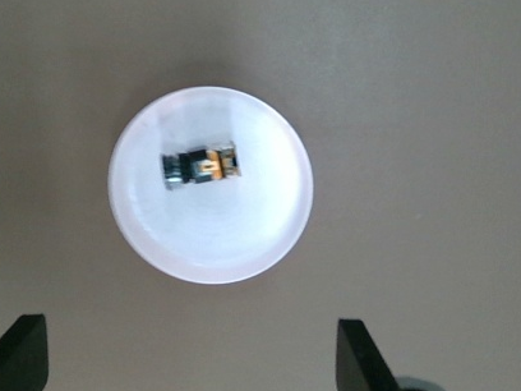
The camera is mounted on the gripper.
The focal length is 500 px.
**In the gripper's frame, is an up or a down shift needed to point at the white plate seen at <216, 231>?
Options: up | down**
down

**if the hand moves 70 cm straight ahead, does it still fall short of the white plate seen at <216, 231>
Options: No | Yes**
No

